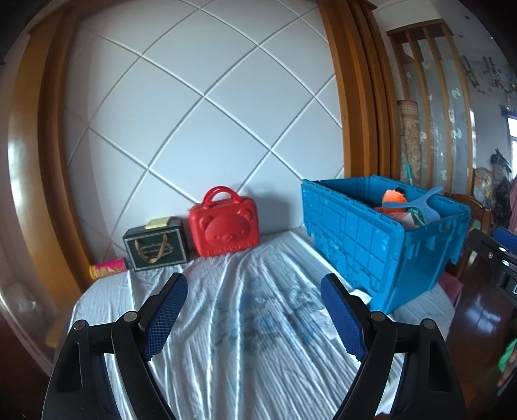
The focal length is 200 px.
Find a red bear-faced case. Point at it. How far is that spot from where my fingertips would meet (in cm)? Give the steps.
Where the fingertips would meet: pixel (254, 272), depth: about 13.1 cm
Red bear-faced case: pixel (223, 228), depth: about 78.8 cm
Ahead = object depth - fingertip depth = 78.8 - 13.1 = 65.7 cm
Right of the fingertips: about -12.5 cm
Down from the fingertips: about -0.5 cm
Straight-line distance = sqrt(ahead^2 + right^2 + down^2) = sqrt(65.7^2 + (-12.5)^2 + (-0.5)^2) = 66.9 cm
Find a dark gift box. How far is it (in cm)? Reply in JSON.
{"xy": [157, 248], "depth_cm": 76.5}
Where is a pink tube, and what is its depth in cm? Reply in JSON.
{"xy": [107, 267], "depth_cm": 71.6}
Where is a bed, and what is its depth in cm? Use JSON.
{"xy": [226, 323], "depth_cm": 50.3}
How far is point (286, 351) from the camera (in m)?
0.398
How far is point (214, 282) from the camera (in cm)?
69.1
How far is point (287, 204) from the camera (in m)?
1.036
